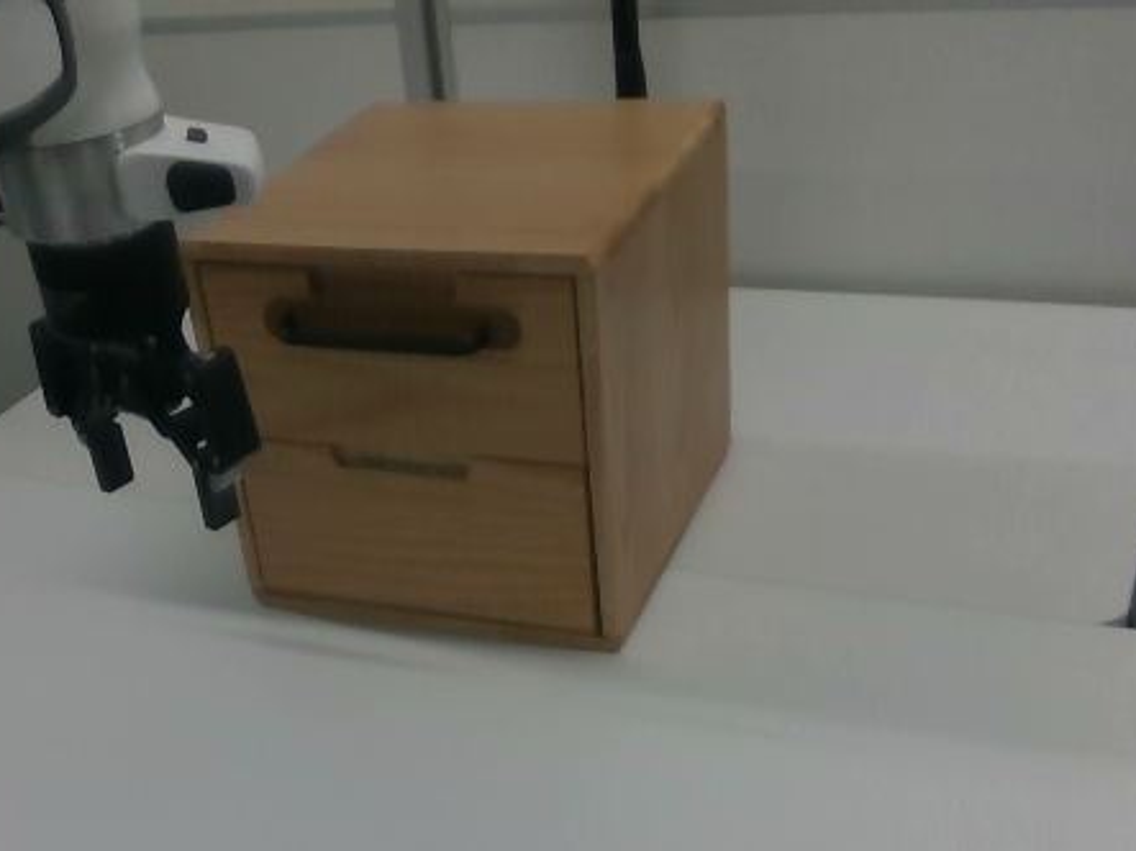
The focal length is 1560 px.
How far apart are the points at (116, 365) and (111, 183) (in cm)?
11.2
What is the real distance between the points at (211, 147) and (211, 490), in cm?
18.0
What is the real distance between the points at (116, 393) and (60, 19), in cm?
21.1
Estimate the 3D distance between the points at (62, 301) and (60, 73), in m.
0.13
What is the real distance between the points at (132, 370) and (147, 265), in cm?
6.1
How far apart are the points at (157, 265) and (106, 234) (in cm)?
3.0
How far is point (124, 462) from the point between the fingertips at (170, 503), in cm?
4.6
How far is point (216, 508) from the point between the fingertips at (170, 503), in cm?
5.2
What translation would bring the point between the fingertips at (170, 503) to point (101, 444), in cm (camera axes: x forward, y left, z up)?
0.7, 4.1, 3.4
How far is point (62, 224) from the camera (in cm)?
75.1
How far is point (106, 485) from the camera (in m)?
0.90
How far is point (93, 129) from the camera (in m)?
0.73
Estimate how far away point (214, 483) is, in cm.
83.1
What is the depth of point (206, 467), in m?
0.82
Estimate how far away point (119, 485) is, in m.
0.91
